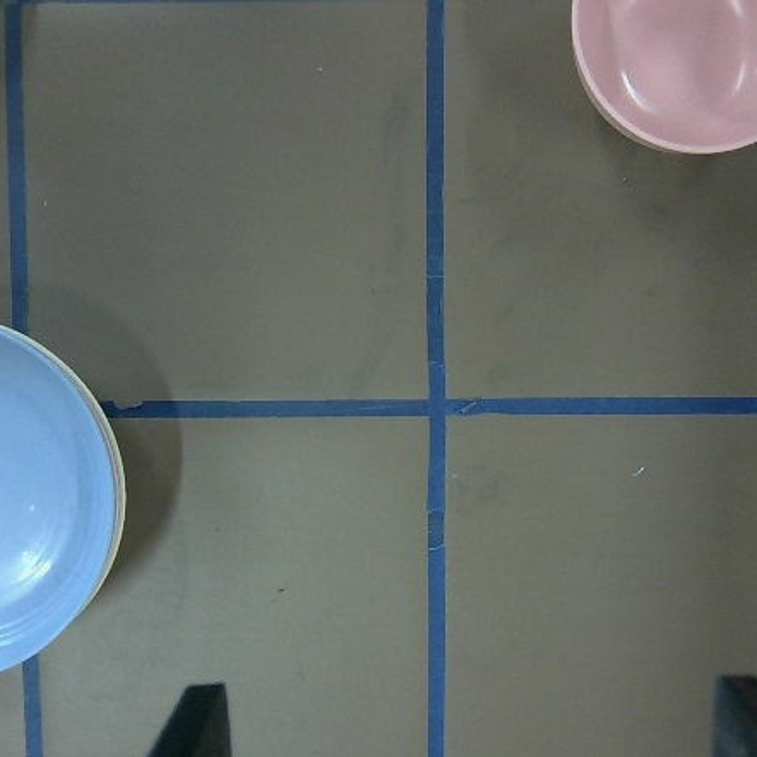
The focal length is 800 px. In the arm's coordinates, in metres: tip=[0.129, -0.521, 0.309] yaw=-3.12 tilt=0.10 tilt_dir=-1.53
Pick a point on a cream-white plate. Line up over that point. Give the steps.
Cream-white plate: at (117, 492)
Where the gripper would land: (432, 504)
Offset right in the image ≈ -0.179 m
Offset up in the image ≈ 0.014 m
Image right, in the arm's axes = (cos(yaw), sin(yaw)) = (cos(-3.12), sin(-3.12)) = (-1.000, -0.022)
Image up, in the arm's axes = (-sin(yaw), cos(yaw)) = (0.022, -1.000)
Move = offset right * image right + offset up * image up = -0.179 * (-1.000, -0.022) + 0.014 * (0.022, -1.000) = (0.179, -0.010) m
New position = tip + move = (0.129, -0.521) + (0.179, -0.010) = (0.308, -0.531) m
Distance to move = sqrt(0.179^2 + (-0.010)^2) = 0.179 m
Already lined up (within 0.02 m)? 0.179 >= 0.02, so no
